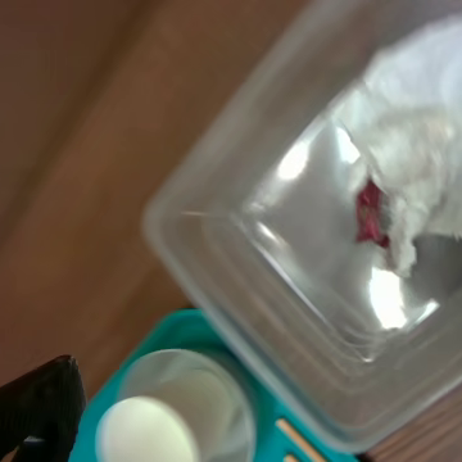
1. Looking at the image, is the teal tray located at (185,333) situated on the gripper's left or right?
left
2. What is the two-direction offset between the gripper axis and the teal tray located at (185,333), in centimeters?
left: 8.7 cm, down: 17.1 cm
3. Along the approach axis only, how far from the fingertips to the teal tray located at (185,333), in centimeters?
23.1 cm
